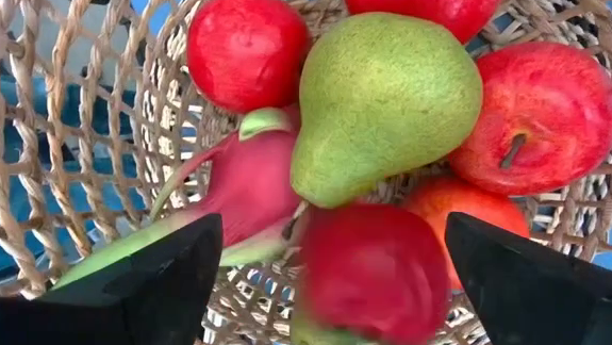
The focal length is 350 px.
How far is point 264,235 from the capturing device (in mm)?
173

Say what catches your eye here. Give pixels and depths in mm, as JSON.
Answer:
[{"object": "dragon fruit", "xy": [242, 191], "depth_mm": 181}, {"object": "pear", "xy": [385, 108], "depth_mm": 134}]

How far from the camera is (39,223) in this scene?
0.526 feet

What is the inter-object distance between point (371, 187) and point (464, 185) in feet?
0.213

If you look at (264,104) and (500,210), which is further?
(264,104)

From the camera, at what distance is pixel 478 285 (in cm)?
9.0

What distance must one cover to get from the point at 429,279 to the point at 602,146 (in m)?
0.103

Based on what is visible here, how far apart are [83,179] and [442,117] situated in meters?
0.198

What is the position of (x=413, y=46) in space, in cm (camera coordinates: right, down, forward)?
(4.1, -4.9, 13.2)

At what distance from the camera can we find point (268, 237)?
0.173m

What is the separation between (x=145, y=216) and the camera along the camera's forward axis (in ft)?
0.800

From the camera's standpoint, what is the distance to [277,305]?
28.5 centimetres

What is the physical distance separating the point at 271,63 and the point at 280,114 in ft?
0.140

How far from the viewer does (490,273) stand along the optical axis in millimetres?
85

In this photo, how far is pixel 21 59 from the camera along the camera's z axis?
0.150 meters

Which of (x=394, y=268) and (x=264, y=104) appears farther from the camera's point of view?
(x=264, y=104)

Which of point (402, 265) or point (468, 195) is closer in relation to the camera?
point (402, 265)

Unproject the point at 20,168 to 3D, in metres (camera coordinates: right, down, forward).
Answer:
(-0.130, -0.002, 0.153)
